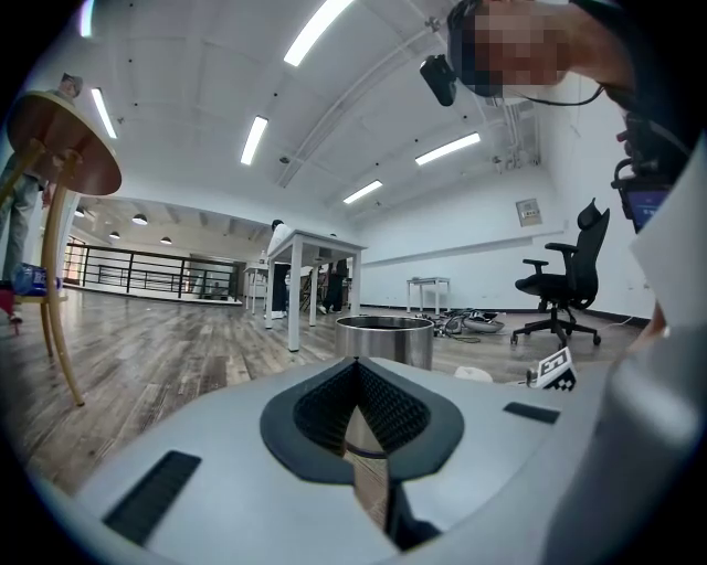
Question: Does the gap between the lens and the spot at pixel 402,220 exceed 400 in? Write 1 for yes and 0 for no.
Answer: 0

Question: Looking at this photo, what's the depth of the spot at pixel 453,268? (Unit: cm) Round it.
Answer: approx. 357 cm

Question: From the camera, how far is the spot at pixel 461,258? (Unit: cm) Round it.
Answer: approx. 344 cm

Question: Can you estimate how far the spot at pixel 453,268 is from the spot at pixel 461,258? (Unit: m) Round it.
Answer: approx. 0.29 m

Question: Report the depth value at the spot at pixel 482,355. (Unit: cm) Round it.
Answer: approx. 79 cm

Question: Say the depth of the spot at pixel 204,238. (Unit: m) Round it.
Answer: approx. 4.78 m

